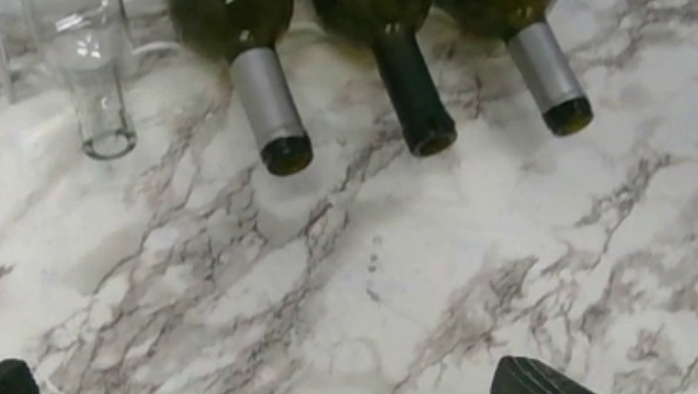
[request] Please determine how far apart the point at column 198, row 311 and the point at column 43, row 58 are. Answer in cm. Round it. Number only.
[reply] 18
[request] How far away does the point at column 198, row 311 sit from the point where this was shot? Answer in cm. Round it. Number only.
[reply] 43
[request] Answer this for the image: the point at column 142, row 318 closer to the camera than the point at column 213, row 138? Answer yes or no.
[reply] yes
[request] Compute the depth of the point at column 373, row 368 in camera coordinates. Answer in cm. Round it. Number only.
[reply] 44
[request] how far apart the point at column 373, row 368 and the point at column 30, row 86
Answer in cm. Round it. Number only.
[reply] 26
